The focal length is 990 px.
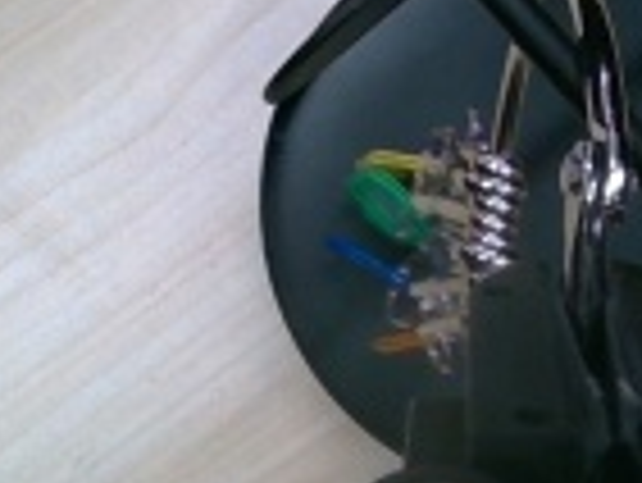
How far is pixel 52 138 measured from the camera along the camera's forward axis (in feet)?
0.916

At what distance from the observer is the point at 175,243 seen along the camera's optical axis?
11.00 inches

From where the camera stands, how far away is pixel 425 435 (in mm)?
86

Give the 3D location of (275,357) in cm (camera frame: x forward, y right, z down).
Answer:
(27.9, -1.2, 3.3)

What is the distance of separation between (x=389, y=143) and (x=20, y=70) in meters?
0.100

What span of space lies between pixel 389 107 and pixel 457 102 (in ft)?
0.064

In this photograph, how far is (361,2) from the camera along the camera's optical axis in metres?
0.250

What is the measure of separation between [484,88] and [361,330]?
77 mm

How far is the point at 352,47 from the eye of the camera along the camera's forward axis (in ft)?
0.912

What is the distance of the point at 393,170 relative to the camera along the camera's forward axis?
0.271 m

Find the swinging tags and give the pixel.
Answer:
[393,202]

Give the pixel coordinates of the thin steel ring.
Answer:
(607, 88)

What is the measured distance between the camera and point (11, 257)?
0.278 m

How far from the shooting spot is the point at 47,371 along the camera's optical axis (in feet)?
0.911

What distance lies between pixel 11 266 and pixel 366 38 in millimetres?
114

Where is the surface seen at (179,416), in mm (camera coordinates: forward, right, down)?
(278, -38, 48)
